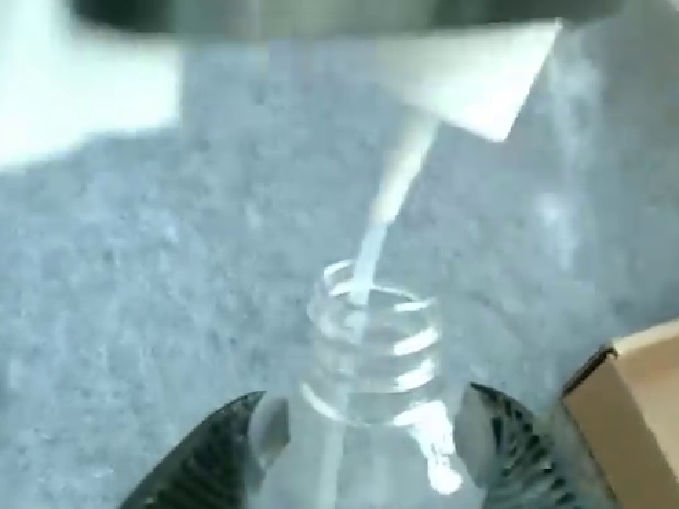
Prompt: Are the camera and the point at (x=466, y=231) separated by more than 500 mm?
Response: nope

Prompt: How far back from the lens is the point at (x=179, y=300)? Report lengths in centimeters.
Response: 24.6 cm

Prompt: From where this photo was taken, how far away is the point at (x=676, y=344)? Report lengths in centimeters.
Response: 22.6 cm

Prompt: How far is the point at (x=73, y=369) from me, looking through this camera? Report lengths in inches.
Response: 8.8 in

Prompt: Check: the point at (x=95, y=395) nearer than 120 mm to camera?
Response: nope

